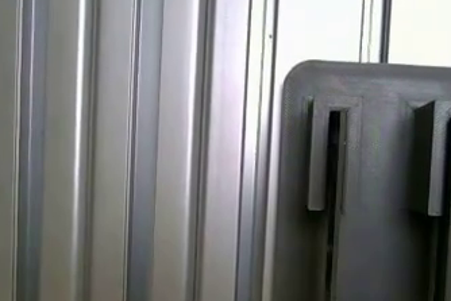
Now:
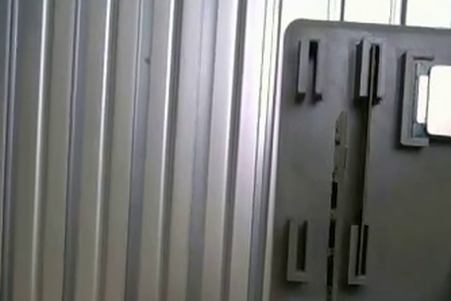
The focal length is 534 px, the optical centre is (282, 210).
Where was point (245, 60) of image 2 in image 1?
[211, 132]
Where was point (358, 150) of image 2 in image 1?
[416, 296]
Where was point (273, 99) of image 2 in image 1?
[263, 202]
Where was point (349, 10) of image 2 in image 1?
[398, 40]
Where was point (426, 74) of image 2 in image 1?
out of view
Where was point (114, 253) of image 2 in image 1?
out of view
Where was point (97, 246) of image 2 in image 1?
out of view
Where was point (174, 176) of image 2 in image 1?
out of view
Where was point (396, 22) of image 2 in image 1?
out of view
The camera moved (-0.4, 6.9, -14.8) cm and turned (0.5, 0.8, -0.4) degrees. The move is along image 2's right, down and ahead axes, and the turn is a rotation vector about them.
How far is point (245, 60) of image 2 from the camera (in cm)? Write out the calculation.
Same point in image 1: (211, 132)
Lens distortion: small
Corrected for the turn = (211, 132) rotated by (-0.5, -0.8, 0.4) degrees = (204, 136)
Parallax in y = 136 - 60 = 76 px
Pixels from centre = 136 - 210 = -74 px
Depth = (focal length * move down - pixels from centre * move ahead) / parallax = (534 * 6.9 - (-74) * (-14.8)) / 76 = (3684.6 - 1095.2) / 76 = 2589.4 / 76 = 34.1 cm
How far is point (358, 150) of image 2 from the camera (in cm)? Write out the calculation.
Same point in image 1: (416, 296)
Lens distortion: small
Corrected for the turn = (416, 296) rotated by (-0.5, -0.8, 0.4) degrees = (408, 301)
Parallax in y = 301 - 150 = 151 px
Pixels from centre = 301 - 210 = 91 px
Depth = (focal length * move down - pixels from centre * move ahead) / parallax = (534 * 6.9 - 91 * (-14.8)) / 151 = (3684.6 - (-1346.8)) / 151 = 5031.4 / 151 = 33.3 cm
